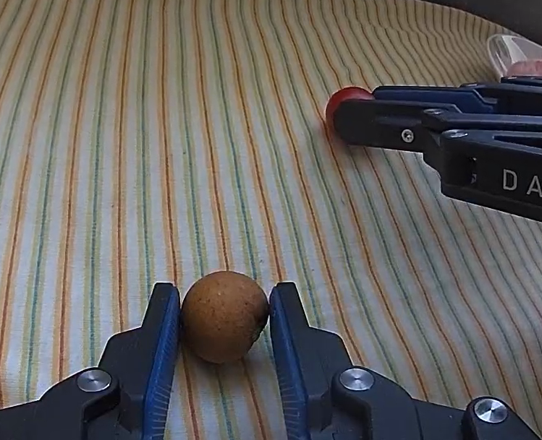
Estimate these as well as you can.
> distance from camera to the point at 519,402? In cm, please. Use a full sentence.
The point at 519,402 lies at roughly 13.9 centimetres from the camera.
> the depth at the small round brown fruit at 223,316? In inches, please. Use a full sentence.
The distance from the camera to the small round brown fruit at 223,316 is 4.5 inches.
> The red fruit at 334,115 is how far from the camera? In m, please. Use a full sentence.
Looking through the camera, the red fruit at 334,115 is about 0.180 metres away.
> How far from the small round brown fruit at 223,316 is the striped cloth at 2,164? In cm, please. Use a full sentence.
In the real scene, the striped cloth at 2,164 and the small round brown fruit at 223,316 are separated by 10.1 centimetres, point to point.
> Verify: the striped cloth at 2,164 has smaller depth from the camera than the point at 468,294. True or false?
True
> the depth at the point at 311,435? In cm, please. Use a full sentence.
From the viewpoint of this photo, the point at 311,435 is 7.3 centimetres away.
